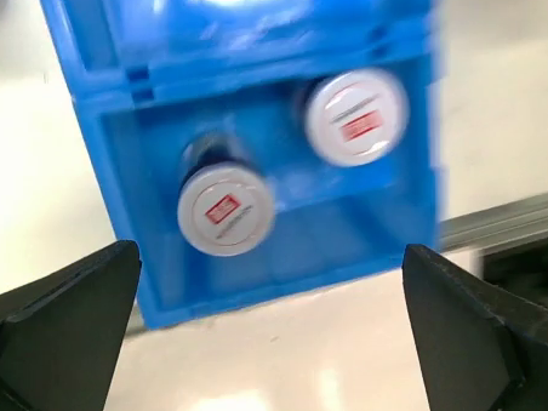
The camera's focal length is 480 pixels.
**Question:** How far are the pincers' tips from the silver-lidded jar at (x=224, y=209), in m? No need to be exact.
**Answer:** 0.15m.

